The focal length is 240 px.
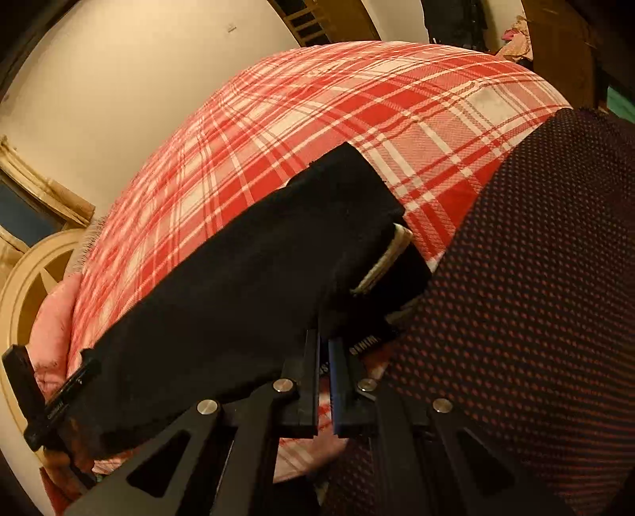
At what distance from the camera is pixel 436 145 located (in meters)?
0.159

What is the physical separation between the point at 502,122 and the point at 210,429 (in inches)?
10.63

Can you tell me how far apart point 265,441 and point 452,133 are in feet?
0.748

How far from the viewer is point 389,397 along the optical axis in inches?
2.79

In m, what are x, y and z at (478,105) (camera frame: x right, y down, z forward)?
(0.148, -0.158, 0.150)

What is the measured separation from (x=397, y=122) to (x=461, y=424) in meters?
0.228

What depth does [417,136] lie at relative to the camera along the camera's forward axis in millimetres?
169

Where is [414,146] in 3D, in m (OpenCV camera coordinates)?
(0.076, -0.102, 0.167)

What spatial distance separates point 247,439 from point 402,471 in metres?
0.041

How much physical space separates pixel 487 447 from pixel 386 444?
3.1 centimetres

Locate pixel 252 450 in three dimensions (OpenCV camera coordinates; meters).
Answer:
(-0.017, 0.045, 0.048)

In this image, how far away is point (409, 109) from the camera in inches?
7.33

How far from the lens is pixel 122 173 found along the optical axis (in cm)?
142.7

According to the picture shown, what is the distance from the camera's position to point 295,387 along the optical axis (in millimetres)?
79

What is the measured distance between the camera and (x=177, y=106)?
4.677ft

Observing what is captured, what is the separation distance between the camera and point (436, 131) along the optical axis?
16.3 cm

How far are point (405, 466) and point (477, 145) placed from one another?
20.5 cm

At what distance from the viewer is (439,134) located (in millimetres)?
160
